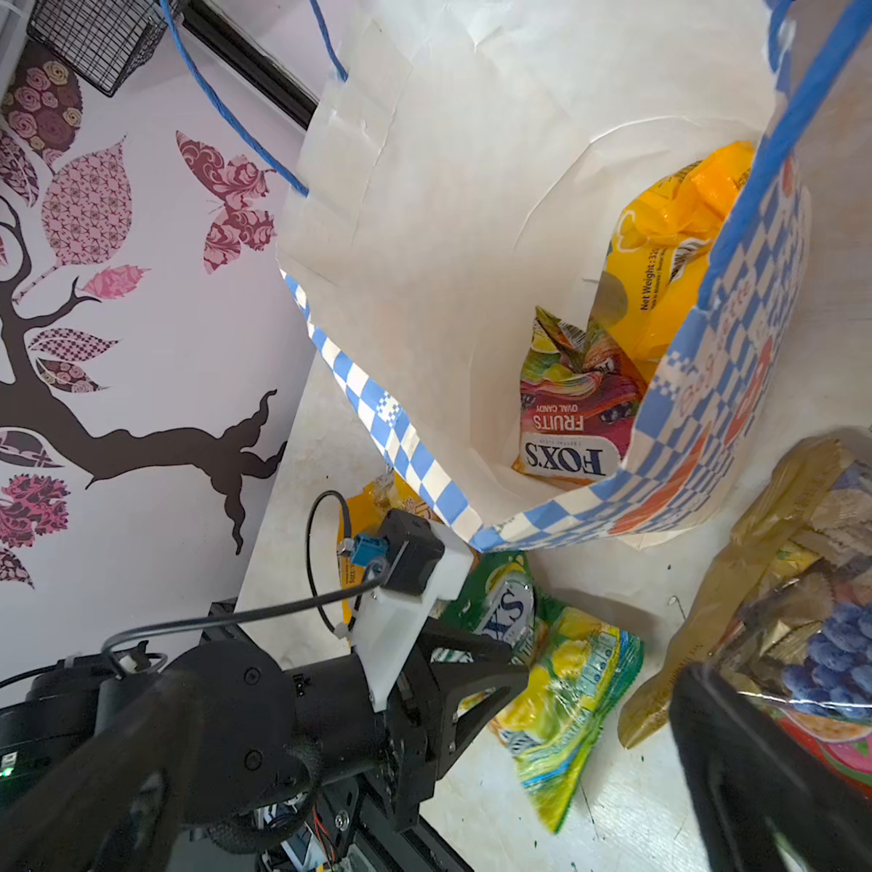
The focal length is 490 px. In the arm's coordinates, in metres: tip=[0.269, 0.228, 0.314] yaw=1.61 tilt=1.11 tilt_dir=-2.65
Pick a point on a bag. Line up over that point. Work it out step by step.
Bag: at (500, 122)
Spot straight below the gripper: (771, 694)
Offset right in the image ≈ -0.050 m
Offset up in the image ≈ 0.358 m
Image right, in the arm's axes = (cos(yaw), sin(yaw)) = (cos(1.61), sin(1.61)) = (-0.039, 0.999)
Image up, in the arm's axes = (-sin(yaw), cos(yaw)) = (-0.999, -0.039)
Move = offset right × image right + offset up × image up = -0.050 × (-0.039, 0.999) + 0.358 × (-0.999, -0.039) = (-0.356, -0.064) m
New position = tip + move = (0.269, 0.228) + (-0.356, -0.064) = (-0.087, 0.164) m
Length of the move = √((-0.356)² + (-0.064)²) = 0.362 m
Lined up before the move (within 0.02 m)? 0.362 ≥ 0.02, so no
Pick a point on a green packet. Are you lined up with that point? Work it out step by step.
Green packet: at (582, 655)
Spot straight below the gripper: (771, 694)
Offset right in the image ≈ -0.099 m
Offset up in the image ≈ 0.021 m
Image right, in the arm's axes = (cos(yaw), sin(yaw)) = (cos(1.61), sin(1.61)) = (-0.039, 0.999)
Image up, in the arm's axes = (-sin(yaw), cos(yaw)) = (-0.999, -0.039)
Move = offset right × image right + offset up × image up = -0.099 × (-0.039, 0.999) + 0.021 × (-0.999, -0.039) = (-0.017, -0.100) m
New position = tip + move = (0.269, 0.228) + (-0.017, -0.100) = (0.252, 0.128) m
Length of the move = √((-0.017)² + (-0.100)²) = 0.101 m
Lined up (within 0.02 m)? 0.101 ≥ 0.02, so no
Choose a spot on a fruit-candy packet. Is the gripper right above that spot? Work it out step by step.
Fruit-candy packet: at (582, 383)
Spot straight below the gripper: (771, 694)
Offset right in the image ≈ -0.061 m
Offset up in the image ≈ 0.198 m
Image right, in the arm's axes = (cos(yaw), sin(yaw)) = (cos(1.61), sin(1.61)) = (-0.039, 0.999)
Image up, in the arm's axes = (-sin(yaw), cos(yaw)) = (-0.999, -0.039)
Move = offset right × image right + offset up × image up = -0.061 × (-0.039, 0.999) + 0.198 × (-0.999, -0.039) = (-0.195, -0.069) m
New position = tip + move = (0.269, 0.228) + (-0.195, -0.069) = (0.074, 0.159) m
Length of the move = √((-0.195)² + (-0.069)²) = 0.207 m
Lined up (within 0.02 m)? 0.207 ≥ 0.02, so no
